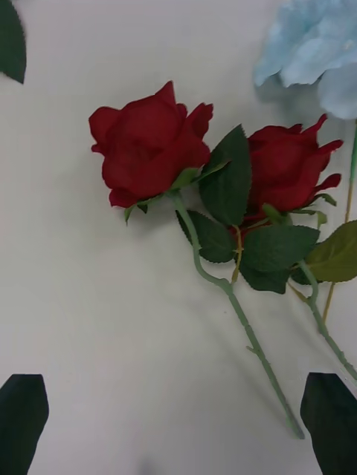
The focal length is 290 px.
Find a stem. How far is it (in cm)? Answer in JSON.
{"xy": [256, 346], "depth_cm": 25.1}
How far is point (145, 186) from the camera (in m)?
0.18
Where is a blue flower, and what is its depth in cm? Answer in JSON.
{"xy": [301, 41], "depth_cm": 20.0}
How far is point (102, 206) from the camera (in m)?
0.23
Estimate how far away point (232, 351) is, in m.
0.25
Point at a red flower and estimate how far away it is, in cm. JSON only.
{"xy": [146, 147], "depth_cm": 17.2}
